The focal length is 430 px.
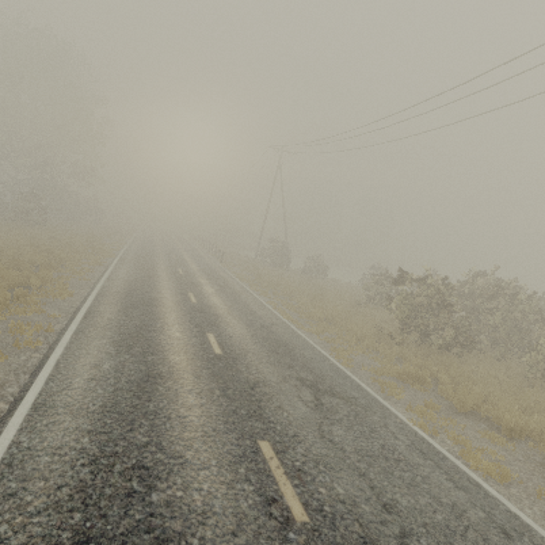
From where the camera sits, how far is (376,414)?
962 centimetres

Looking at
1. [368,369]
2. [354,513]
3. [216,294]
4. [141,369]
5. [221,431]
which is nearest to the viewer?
[354,513]

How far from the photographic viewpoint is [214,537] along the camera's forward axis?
193 inches

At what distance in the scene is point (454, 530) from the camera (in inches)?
242

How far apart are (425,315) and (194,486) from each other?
14192 millimetres

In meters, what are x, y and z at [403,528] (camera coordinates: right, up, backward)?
(1.55, -3.05, -5.87)

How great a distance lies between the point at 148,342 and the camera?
10778 mm

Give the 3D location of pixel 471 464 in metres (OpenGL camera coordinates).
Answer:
(3.50, -3.35, -8.59)

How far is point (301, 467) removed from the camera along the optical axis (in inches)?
263

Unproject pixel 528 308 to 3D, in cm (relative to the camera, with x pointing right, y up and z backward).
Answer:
(983, -125, -1798)

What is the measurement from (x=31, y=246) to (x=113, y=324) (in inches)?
516

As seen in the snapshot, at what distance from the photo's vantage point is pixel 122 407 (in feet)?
23.8

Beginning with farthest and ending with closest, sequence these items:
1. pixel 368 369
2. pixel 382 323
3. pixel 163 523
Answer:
pixel 382 323 → pixel 368 369 → pixel 163 523

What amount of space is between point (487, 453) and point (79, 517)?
7.87 m

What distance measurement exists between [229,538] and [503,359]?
16741 mm

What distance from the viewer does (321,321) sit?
1935 centimetres

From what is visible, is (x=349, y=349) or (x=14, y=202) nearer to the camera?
(x=349, y=349)

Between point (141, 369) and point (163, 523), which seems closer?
point (163, 523)

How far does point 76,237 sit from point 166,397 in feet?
76.2

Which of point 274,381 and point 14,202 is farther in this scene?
point 14,202

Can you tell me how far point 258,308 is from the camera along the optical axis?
60.7 ft
